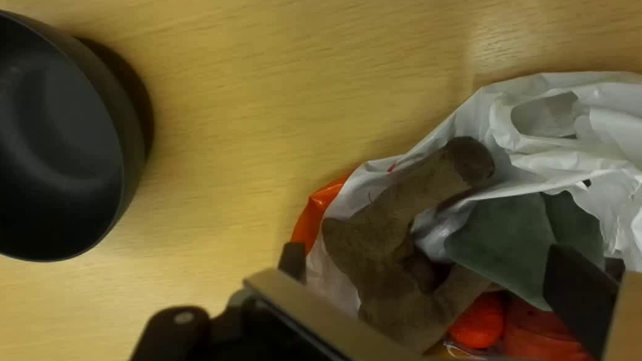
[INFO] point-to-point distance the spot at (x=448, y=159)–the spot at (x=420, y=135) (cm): 5.4
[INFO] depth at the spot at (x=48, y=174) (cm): 37.8
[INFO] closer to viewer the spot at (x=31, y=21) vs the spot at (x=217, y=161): spot at (x=31, y=21)
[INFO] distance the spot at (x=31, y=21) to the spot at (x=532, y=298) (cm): 34.6
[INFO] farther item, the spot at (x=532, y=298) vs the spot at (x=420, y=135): spot at (x=420, y=135)
